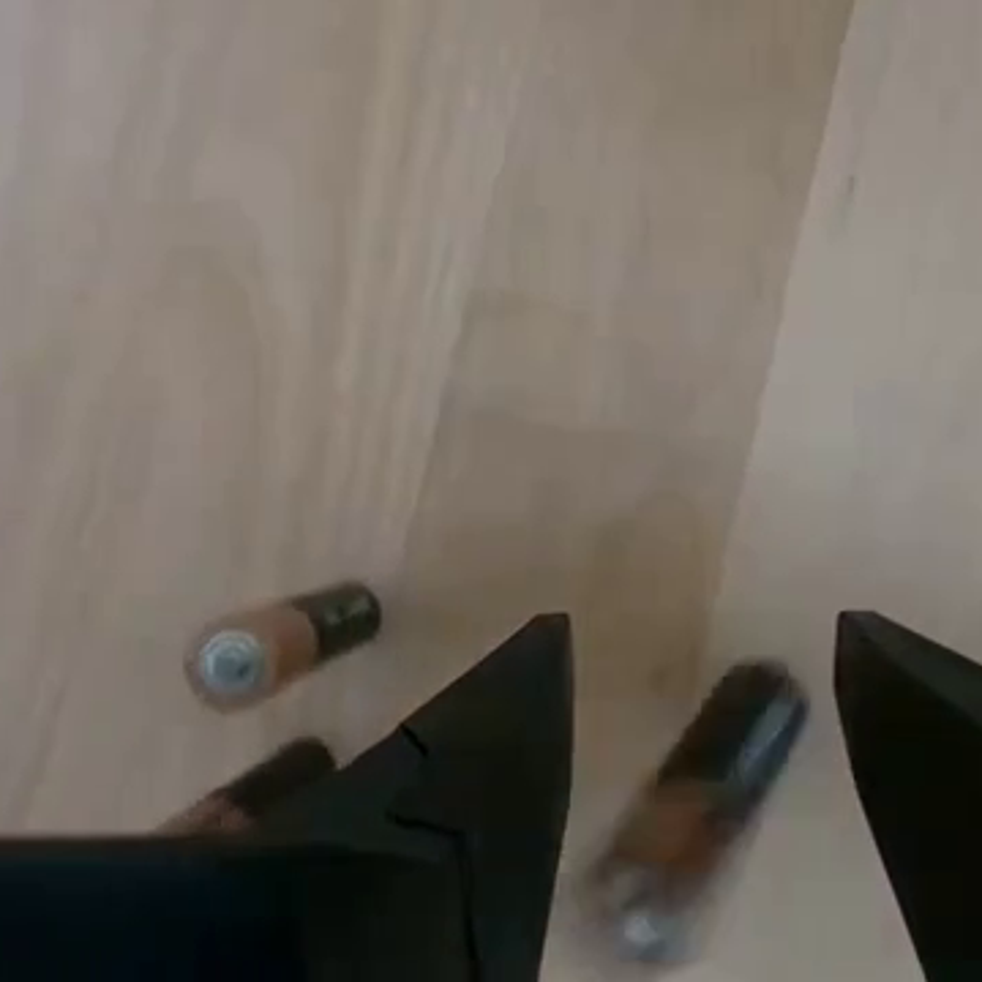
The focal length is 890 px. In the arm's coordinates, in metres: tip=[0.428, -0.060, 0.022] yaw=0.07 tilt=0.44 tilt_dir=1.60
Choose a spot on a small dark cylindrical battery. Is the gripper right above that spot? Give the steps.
Small dark cylindrical battery: pixel (271, 642)
Where the gripper would land: (683, 630)
Error right in the picture: about -0.048 m
Error up in the picture: about 0.001 m
Picture right, in the arm's axes = (cos(yaw), sin(yaw)) = (cos(0.07), sin(0.07)) = (0.998, 0.070)
Picture up, in the arm's axes = (-sin(yaw), cos(yaw)) = (-0.070, 0.998)
Move = error right * picture right + error up * picture up = -0.048 * (0.998, 0.070) + 0.001 * (-0.070, 0.998) = (-0.048, -0.002) m
Goal = tip + move = (0.428, -0.060) + (-0.048, -0.002) = (0.380, -0.062) m
Length of the move = sqrt((-0.048)^2 + (-0.002)^2) = 0.048 m
Lined up (within 0.02 m)? 0.048 >= 0.02, so no
